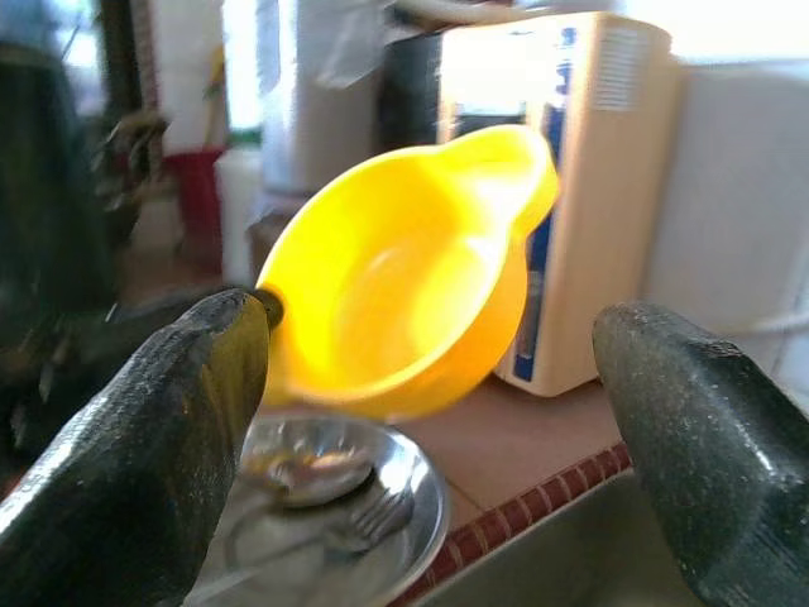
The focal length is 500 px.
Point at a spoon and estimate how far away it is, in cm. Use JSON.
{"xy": [298, 481], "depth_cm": 31.4}
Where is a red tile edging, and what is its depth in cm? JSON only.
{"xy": [473, 540], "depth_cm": 29.0}
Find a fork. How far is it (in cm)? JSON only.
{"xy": [377, 519], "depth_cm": 29.0}
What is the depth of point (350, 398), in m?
0.17
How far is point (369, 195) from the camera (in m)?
0.24
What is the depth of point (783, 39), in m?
0.38
